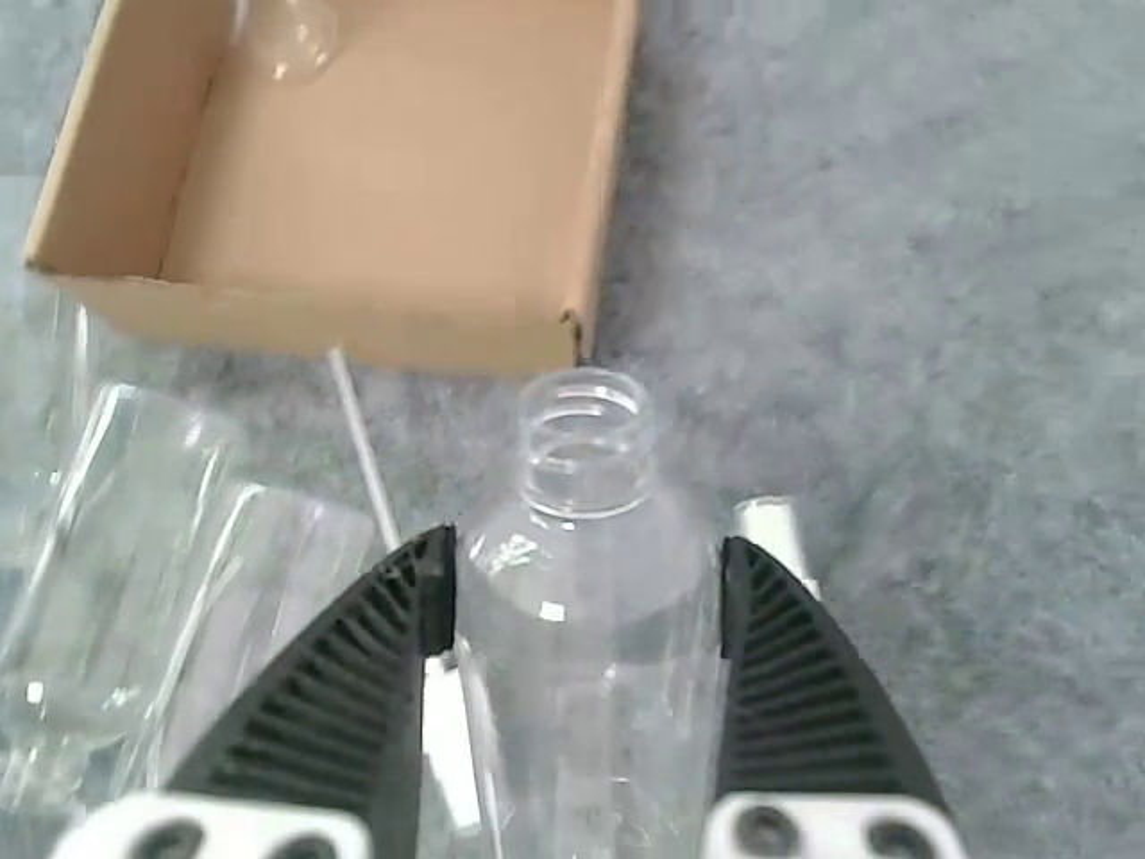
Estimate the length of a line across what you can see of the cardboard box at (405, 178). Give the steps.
Actual span ≈ 16.0 cm
Endpoints: (53, 162), (610, 188)
Apparent span = √((610 − 53)² + (188 − 162)²) = 558 px
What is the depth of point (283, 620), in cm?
25.4
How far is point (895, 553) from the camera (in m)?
0.26
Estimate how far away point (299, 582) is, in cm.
25.8
